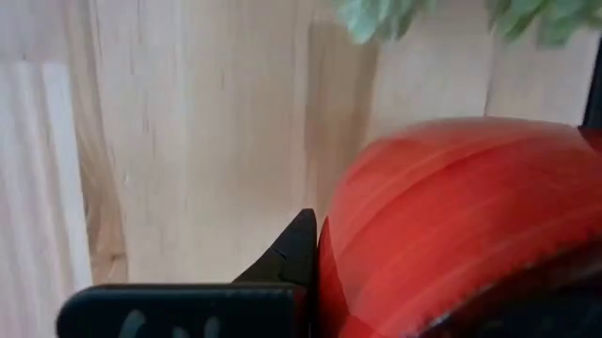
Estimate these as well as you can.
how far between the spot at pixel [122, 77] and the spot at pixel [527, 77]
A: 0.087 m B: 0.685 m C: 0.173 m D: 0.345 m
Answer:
C
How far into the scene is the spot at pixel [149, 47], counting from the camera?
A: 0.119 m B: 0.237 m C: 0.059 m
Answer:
A
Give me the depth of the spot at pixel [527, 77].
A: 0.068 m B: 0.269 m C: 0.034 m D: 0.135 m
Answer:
D
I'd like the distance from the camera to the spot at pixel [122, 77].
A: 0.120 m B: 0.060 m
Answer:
A
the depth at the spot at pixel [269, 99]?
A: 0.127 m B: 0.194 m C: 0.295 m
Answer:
A
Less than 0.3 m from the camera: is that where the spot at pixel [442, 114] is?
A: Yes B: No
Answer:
A
